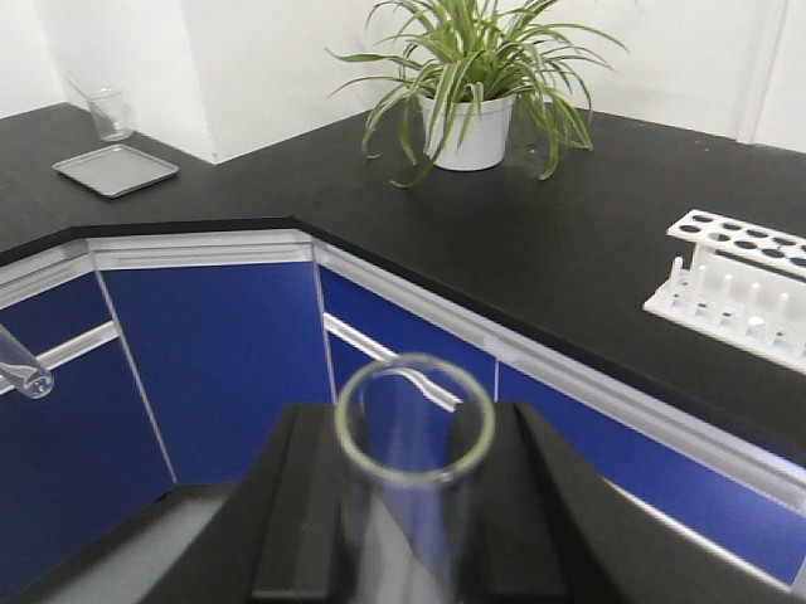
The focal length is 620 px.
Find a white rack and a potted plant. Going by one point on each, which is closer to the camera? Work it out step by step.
White rack: pixel (739, 292), depth ≈ 72.0 cm
Potted plant: pixel (471, 59), depth ≈ 96.3 cm
Depths: 72.0 < 96.3
Answer: white rack
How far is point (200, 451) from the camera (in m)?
1.33
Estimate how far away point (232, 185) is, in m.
1.11
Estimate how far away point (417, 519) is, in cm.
8.6
